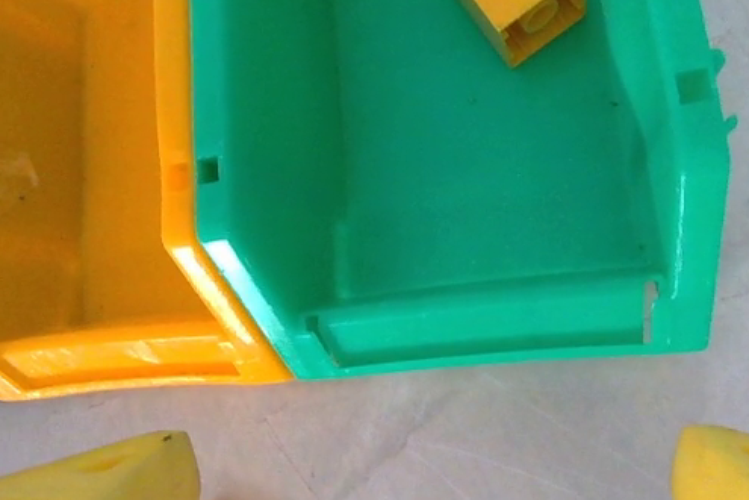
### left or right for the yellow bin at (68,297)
left

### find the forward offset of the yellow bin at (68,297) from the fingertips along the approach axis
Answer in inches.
5.3

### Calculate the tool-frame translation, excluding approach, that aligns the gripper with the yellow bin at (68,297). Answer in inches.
left 5.7, then down 2.2

